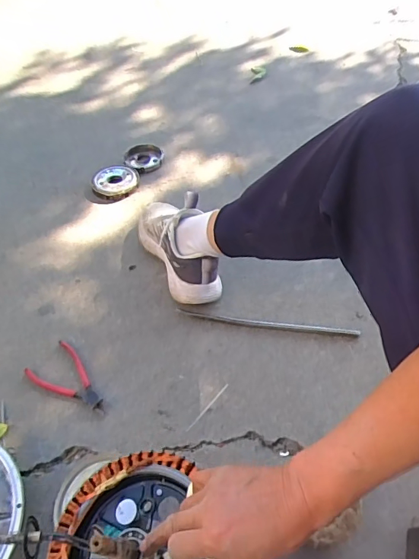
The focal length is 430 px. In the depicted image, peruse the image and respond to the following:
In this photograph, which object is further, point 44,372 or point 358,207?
point 44,372

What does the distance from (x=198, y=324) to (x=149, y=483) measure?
0.966 ft

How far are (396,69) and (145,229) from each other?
97.1cm

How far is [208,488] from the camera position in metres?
0.389

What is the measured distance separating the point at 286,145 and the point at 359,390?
59.8cm

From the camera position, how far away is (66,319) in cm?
73.8

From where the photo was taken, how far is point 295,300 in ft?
2.467

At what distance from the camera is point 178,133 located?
106.5 centimetres

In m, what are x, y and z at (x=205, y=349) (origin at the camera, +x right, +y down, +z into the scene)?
(-0.006, 0.113, 0.698)

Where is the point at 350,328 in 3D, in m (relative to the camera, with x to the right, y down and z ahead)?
(0.234, 0.081, 0.714)

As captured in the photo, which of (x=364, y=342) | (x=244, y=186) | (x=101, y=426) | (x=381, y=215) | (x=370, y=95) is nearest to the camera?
(x=381, y=215)

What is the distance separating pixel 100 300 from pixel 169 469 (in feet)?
1.212

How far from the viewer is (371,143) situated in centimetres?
39.7

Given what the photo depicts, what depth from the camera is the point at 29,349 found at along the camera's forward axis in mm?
699

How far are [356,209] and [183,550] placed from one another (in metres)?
0.338

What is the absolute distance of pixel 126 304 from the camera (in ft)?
2.478

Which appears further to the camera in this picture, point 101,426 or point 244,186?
point 244,186

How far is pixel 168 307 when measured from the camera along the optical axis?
2.451 ft

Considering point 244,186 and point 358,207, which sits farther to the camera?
point 244,186

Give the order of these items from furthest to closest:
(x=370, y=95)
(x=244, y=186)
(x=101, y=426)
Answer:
(x=370, y=95)
(x=244, y=186)
(x=101, y=426)

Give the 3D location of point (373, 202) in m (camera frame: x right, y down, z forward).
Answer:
(0.152, -0.072, 0.401)

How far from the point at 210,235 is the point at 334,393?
0.302 meters

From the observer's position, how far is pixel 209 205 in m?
0.921
